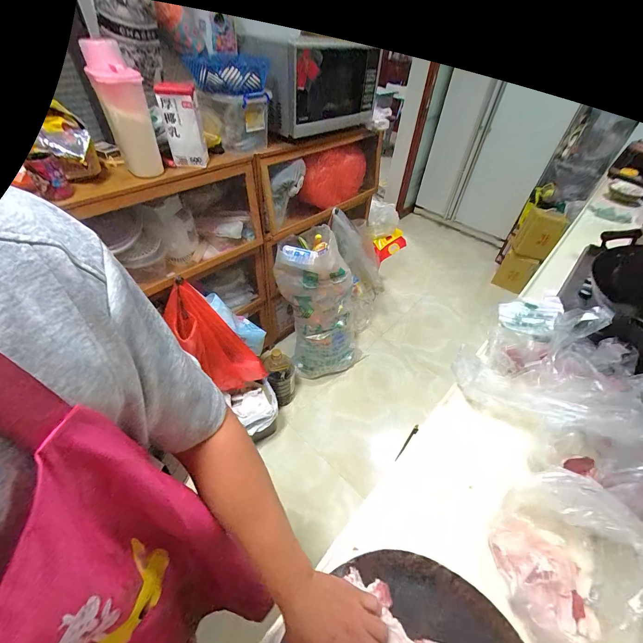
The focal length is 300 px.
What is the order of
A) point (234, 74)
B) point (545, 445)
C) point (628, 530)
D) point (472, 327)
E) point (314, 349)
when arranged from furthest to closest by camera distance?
point (472, 327), point (314, 349), point (234, 74), point (545, 445), point (628, 530)

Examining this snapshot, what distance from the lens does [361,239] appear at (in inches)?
67.36

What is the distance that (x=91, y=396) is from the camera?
0.214 meters

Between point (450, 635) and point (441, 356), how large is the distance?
1.581 metres

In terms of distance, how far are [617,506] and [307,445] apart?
1200 mm

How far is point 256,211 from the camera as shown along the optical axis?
1220 millimetres

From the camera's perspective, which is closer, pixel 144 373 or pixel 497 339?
pixel 144 373

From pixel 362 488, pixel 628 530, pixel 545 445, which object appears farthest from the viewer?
pixel 362 488

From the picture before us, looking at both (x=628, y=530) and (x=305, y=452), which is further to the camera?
(x=305, y=452)

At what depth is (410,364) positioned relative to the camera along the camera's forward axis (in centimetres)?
187.7

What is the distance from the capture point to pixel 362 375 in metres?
1.811

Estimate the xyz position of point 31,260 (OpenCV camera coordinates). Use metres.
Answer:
(-0.182, -0.038, 0.190)

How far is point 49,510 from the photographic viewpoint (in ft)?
0.564

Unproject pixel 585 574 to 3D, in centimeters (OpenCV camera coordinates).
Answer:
(40.4, 38.7, 46.3)

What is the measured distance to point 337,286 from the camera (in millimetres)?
1391

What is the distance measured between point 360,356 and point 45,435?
1763 millimetres

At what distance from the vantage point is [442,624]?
16.22 inches

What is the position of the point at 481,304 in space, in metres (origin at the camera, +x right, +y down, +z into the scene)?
(1.179, -0.125, 2.237)

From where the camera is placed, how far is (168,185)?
913 mm

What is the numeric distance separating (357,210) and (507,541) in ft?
5.326

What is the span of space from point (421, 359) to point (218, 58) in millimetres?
1695

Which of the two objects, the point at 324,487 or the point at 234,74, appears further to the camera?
the point at 324,487

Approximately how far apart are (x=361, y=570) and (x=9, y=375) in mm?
496
